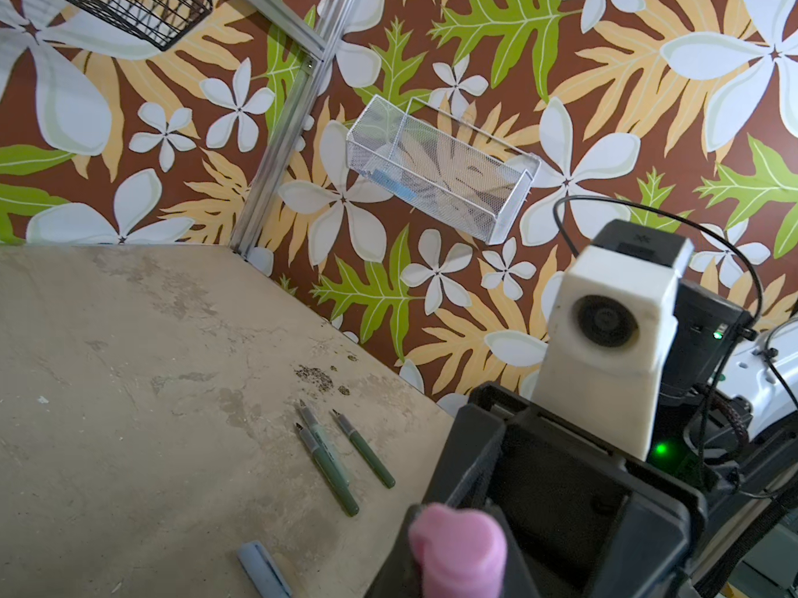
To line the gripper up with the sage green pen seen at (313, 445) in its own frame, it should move 15 cm to the left and 24 cm down.
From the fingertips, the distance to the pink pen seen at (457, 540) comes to 3 cm.
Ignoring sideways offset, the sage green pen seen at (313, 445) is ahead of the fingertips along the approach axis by 27 cm.
